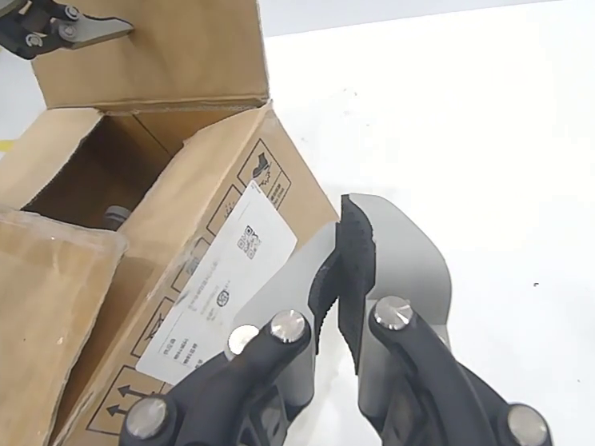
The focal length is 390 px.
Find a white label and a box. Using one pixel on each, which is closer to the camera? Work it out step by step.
White label: pixel (254, 240), depth: about 28.5 cm
Box: pixel (30, 311), depth: about 21.6 cm
Compare the depths: 21.6 < 28.5
Answer: box
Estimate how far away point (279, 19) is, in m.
2.023
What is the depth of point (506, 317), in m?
0.285
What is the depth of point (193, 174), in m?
0.262
